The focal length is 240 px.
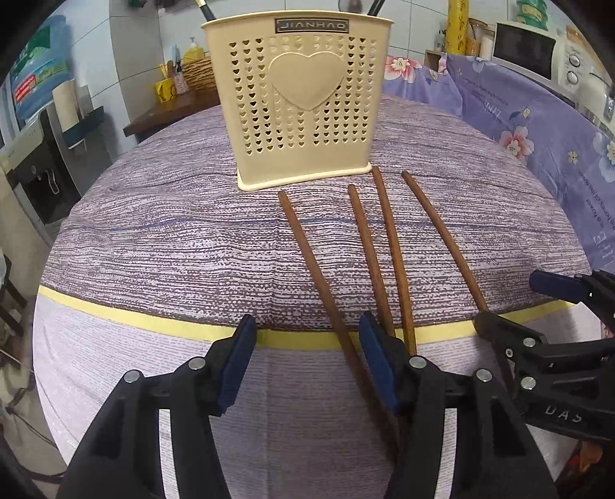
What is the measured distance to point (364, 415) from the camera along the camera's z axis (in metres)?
0.093

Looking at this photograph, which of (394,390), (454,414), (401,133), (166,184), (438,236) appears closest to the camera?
(394,390)

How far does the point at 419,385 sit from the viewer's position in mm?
63

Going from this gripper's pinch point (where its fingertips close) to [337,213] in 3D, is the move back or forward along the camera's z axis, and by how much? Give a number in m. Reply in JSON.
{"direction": "forward", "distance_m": 0.049}

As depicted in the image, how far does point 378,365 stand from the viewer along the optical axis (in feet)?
0.280

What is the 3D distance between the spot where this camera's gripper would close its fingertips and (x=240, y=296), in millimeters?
43

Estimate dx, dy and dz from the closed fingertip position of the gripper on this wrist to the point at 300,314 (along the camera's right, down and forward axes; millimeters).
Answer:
(-4, -3, 0)

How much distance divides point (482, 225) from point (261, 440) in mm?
235

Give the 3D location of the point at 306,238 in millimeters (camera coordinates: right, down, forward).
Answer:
(-1, -14, 166)

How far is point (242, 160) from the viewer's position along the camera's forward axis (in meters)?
0.182

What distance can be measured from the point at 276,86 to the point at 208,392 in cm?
18.3

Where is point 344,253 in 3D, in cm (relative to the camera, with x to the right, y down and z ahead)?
(2.4, -0.3, 15.5)

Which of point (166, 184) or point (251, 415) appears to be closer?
point (251, 415)

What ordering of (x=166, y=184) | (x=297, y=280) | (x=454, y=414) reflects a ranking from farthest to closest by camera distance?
(x=166, y=184)
(x=297, y=280)
(x=454, y=414)

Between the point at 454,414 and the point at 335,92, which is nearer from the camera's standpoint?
the point at 454,414

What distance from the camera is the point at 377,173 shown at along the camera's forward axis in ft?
0.692

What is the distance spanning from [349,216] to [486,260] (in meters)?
0.119

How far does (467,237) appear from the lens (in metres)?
0.163

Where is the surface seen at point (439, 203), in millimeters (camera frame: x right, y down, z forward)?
(122, -50, 190)

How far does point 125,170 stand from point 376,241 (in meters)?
0.372

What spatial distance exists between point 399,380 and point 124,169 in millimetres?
421

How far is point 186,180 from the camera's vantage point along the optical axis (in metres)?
0.223

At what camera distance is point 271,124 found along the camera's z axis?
16.2 centimetres

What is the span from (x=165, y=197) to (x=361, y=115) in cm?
20.0

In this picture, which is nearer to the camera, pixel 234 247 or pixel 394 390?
pixel 394 390

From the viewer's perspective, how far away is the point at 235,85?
127 mm

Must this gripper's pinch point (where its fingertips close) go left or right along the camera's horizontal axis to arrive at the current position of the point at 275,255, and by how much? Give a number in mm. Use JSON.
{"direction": "left", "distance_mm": 22}
